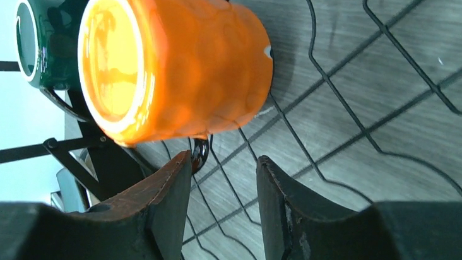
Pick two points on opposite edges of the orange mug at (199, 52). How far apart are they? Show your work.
Real span ≈ 11.4 cm
Opposite edges: (79, 67), (269, 44)
Span in the image = sqrt((269 - 79)^2 + (67 - 44)^2) = 191 px
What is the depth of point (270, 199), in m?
0.102
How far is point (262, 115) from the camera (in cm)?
20.6
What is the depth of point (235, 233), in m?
0.221
